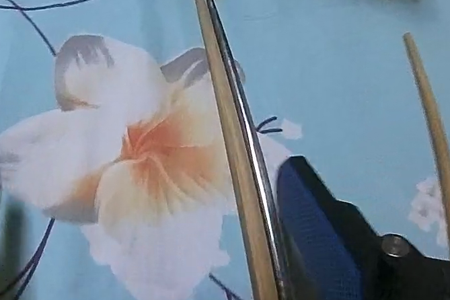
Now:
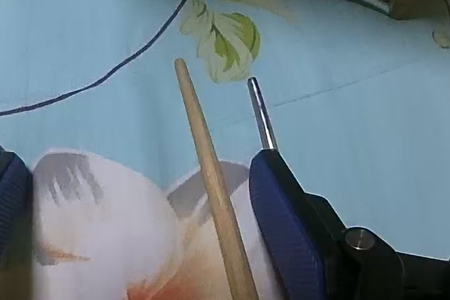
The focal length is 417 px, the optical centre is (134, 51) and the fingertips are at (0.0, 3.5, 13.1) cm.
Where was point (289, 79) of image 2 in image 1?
[254, 3]
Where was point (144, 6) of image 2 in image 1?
out of view
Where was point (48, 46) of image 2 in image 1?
out of view
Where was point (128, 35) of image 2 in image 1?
out of view
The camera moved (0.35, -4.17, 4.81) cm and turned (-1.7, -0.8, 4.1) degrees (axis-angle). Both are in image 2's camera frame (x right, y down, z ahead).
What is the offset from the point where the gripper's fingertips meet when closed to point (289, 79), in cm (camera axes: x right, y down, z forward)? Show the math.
Match in image 1: (254, 3)
Lens distortion: small
With the camera's turn undone = (254, 3) rotated by (1.7, 0.8, -4.1) degrees = (257, -19)
Parallax in y = -19 - 79 = -98 px
Pixels from centre = -19 - 51 = -70 px
Depth = (focal length * move down - pixels from centre * move ahead) / parallax = (417 * (-4.17) - (-70) * 4.81) / (-98) = (-1738.89 - (-336.7)) / (-98) = -1402.19 / (-98) = 14.3 cm
Right of the camera ~ 5.6 cm
Down from the camera ~ 1.0 cm
From the fingertips = (right, down, depth) - fingertips = (5.6, 1.0, 14.3) - (0.0, 3.5, 13.1) = (5.6, -2.5, 1.2) cm
Would closing now pinch that exact spot? no
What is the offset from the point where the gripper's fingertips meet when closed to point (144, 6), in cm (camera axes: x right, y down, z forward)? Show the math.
Match in image 1: out of view, so can't triangulate
Depth ~ 15.4 cm
Right of the camera = (x - centre x) * depth / focal length = (144 - 134) * 15.4 / 417 = 0.4 cm
Down from the camera = (y - centre y) * depth / focal length = (6 - 51) * 15.4 / 417 = -1.7 cm
From the fingertips = (right, down, depth) - fingertips = (0.4, -1.7, 15.4) - (0.0, 3.5, 13.1) = (0.4, -5.2, 2.3) cm
Would closing now pinch that exact spot? no
